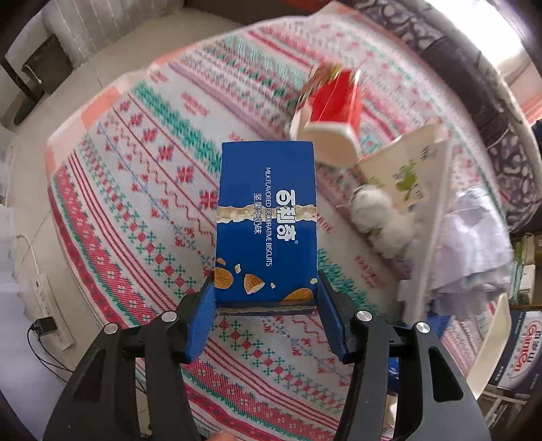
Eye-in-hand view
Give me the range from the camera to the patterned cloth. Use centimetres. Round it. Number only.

14

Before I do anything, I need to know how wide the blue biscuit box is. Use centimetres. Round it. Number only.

5

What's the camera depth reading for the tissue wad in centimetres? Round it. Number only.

14

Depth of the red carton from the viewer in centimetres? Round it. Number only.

14

